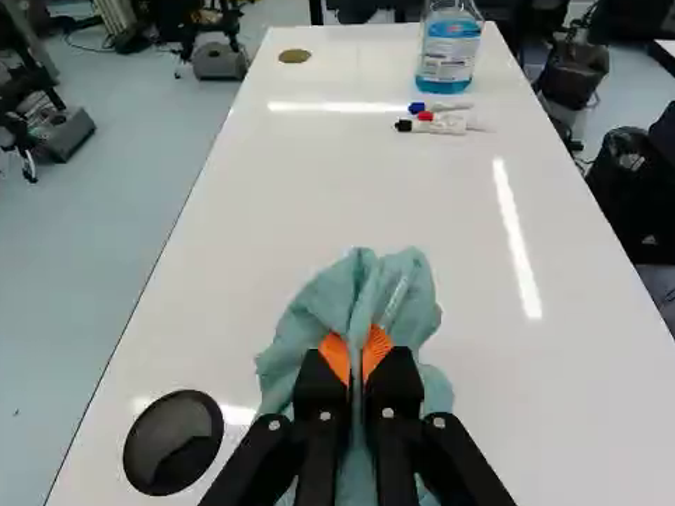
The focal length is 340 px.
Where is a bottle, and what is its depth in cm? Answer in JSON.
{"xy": [450, 18], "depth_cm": 56.9}
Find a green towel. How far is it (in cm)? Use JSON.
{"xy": [366, 289], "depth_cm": 17.2}
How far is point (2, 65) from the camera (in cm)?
194.3
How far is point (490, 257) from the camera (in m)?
0.422
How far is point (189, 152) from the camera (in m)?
1.900
